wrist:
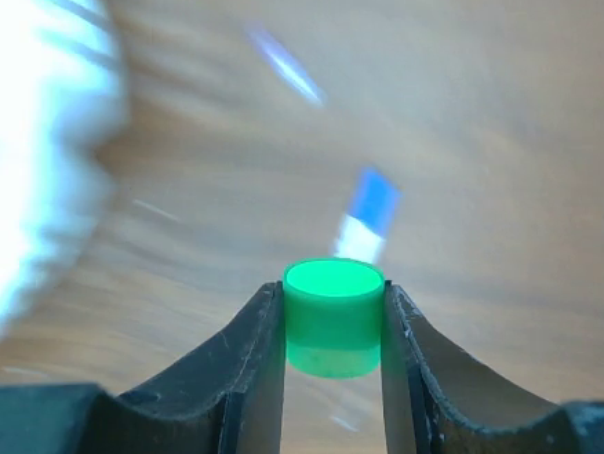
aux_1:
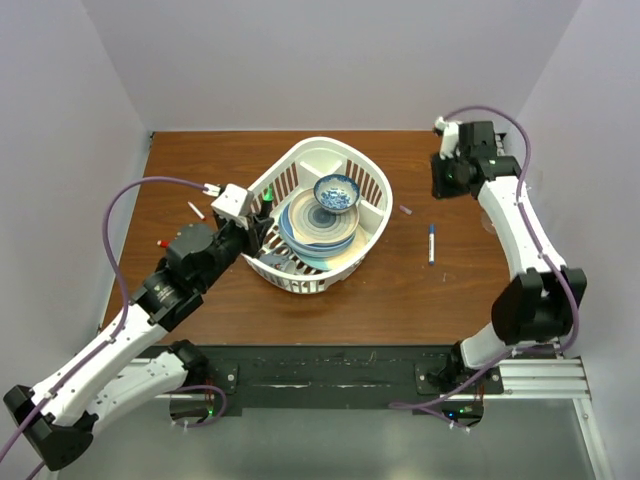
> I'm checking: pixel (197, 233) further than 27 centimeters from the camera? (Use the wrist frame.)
yes
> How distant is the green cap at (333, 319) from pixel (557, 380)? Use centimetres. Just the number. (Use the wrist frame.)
28.0
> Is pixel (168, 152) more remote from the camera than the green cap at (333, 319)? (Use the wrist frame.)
yes
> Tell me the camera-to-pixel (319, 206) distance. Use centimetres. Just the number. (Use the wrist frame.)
33.3
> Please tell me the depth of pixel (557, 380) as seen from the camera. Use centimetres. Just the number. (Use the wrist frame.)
35.3
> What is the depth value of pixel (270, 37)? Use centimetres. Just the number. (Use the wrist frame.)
31.5
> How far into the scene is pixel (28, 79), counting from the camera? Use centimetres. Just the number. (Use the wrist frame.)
30.0
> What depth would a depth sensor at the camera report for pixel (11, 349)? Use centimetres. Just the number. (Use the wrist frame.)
35.7
